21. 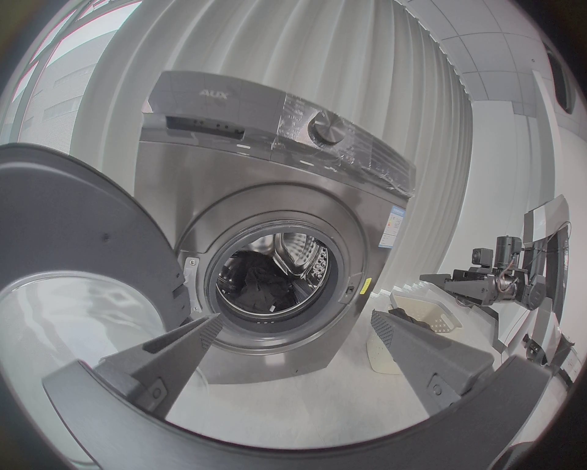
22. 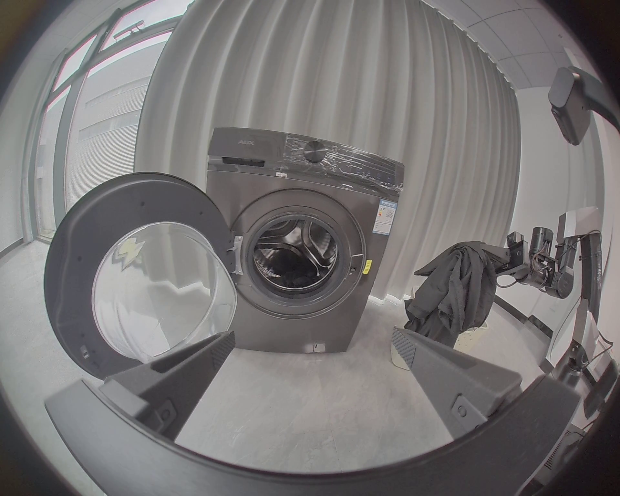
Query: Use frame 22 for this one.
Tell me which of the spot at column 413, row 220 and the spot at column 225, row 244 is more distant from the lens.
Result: The farther one is the spot at column 413, row 220.
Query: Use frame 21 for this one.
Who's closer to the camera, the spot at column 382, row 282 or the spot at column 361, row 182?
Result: The spot at column 361, row 182 is closer to the camera.
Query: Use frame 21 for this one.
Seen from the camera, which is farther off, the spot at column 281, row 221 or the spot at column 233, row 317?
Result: the spot at column 233, row 317
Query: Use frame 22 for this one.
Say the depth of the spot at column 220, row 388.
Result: 45.5 cm from the camera.
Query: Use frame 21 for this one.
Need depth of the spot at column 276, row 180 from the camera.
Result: Close to 24.5 cm.
